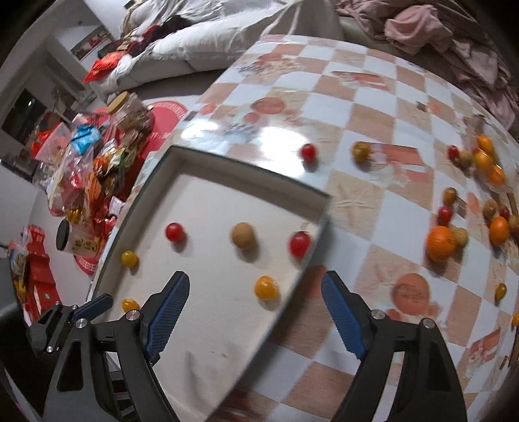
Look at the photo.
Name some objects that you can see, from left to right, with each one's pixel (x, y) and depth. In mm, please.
1. yellow cherry tomato: [127, 304], 190 mm
2. clear plastic jar: [128, 112], 530 mm
3. yellow cherry tomato: [129, 259], 211 mm
4. red cherry tomato: [174, 232], 202 mm
5. brown round fruit: [243, 235], 179 mm
6. white shallow box: [244, 236], 178 mm
7. red cherry tomato: [299, 243], 169 mm
8. red cherry tomato: [308, 152], 200 mm
9. brown round fruit: [360, 151], 183 mm

